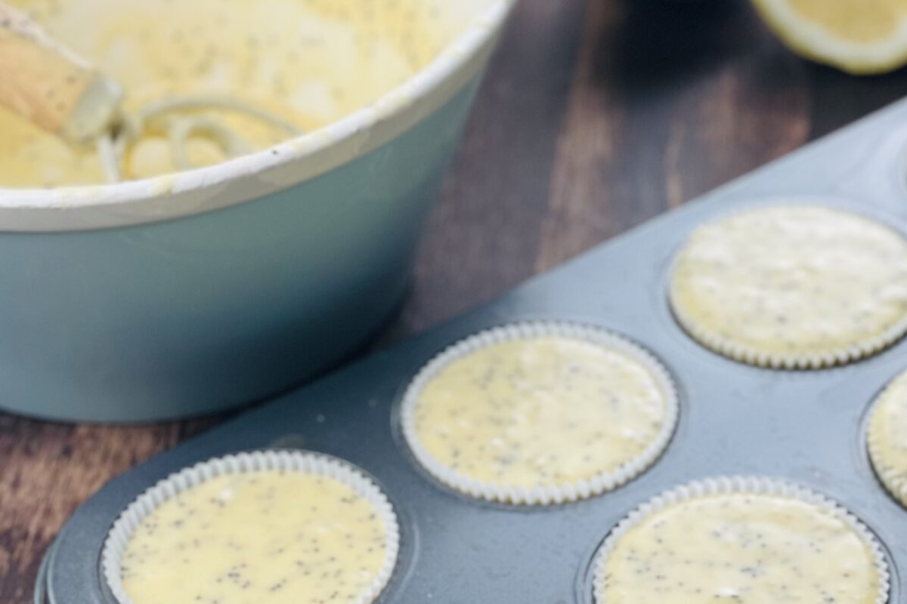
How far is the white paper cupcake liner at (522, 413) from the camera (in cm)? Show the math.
Opposite edges: (400, 411), (678, 411)
True span: about 7.4 cm
Span in the image = 678 - 400 = 278 px
Focal length: about 1660 px
Depth = focal length * true span / span in the image = 1660 * 7.4 / 278 = 44.2 cm
